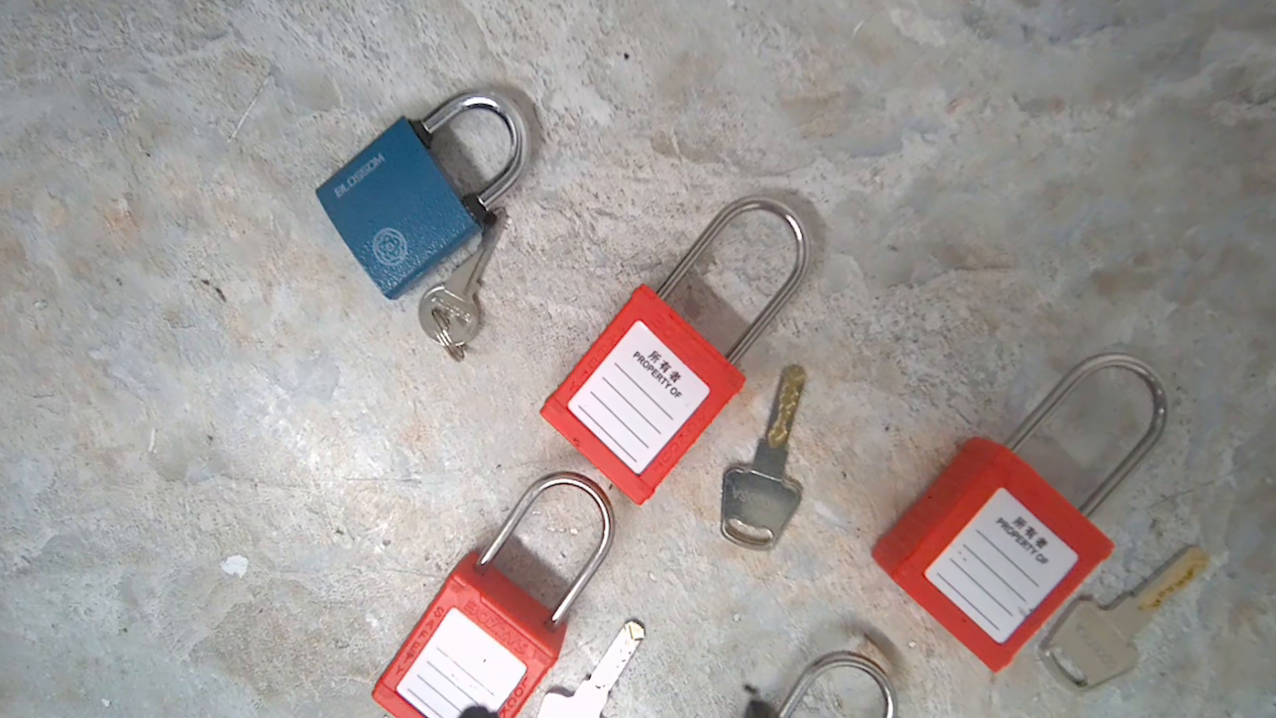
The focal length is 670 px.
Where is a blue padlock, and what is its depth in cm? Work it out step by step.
Position in the image: (401, 213)
Endpoints: (348, 246), (527, 108)
Span in pixels = √((527 - 348)² + (246 - 108)²) = 226 px
Physical span ≈ 6.4 cm
Depth = focal length · physical span / span in pixels = 670 · 6.4 / 226 = 19.0 cm
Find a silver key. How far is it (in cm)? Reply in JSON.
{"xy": [757, 490], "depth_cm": 20.2}
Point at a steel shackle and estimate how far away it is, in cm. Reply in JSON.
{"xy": [559, 478], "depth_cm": 19.7}
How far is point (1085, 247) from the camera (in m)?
0.191
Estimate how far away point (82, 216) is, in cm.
21.7
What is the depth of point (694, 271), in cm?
20.2
